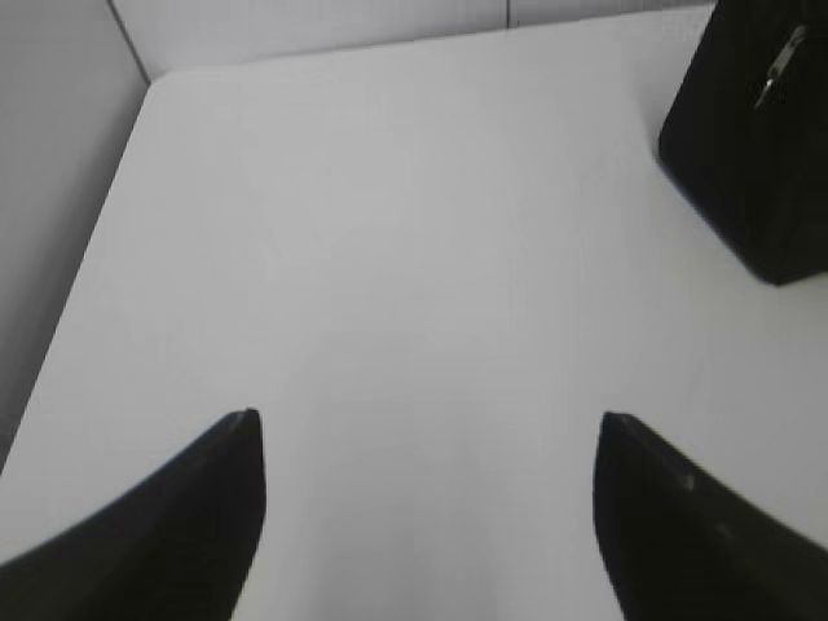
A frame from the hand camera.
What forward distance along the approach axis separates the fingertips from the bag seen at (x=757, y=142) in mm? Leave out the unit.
259
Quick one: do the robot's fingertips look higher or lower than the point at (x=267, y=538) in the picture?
higher
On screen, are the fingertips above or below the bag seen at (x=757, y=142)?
below
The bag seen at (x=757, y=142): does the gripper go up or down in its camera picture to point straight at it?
up
